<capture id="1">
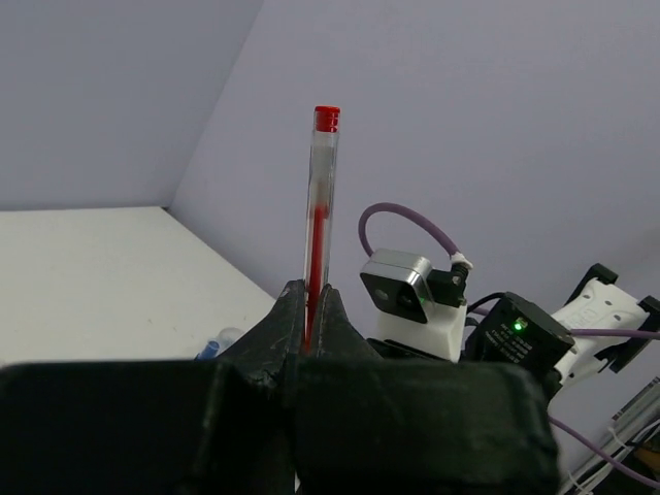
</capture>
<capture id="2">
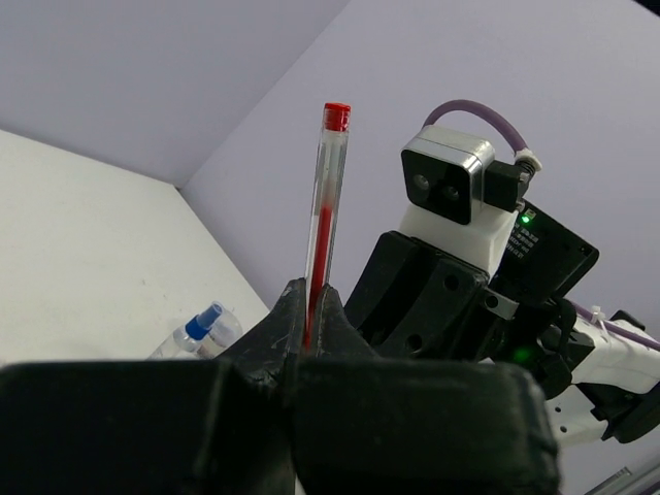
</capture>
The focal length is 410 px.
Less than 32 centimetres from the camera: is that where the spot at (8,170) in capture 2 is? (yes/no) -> no
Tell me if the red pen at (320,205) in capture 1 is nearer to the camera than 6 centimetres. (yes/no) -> no
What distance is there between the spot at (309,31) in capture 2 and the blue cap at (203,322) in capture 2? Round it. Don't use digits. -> seventy-one centimetres
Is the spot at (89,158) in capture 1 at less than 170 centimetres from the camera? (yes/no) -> yes
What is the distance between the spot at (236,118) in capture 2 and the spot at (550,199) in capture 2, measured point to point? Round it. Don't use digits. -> sixty-seven centimetres
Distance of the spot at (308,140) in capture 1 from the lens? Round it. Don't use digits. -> eighty-three centimetres
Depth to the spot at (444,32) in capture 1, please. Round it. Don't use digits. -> seventy-one centimetres
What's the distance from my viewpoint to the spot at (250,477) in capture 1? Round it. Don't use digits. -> six centimetres
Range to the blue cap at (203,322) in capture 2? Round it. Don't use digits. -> forty-one centimetres
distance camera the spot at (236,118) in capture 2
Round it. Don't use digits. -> ninety-one centimetres
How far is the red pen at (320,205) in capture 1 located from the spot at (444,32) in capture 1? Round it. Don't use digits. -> seventy-two centimetres
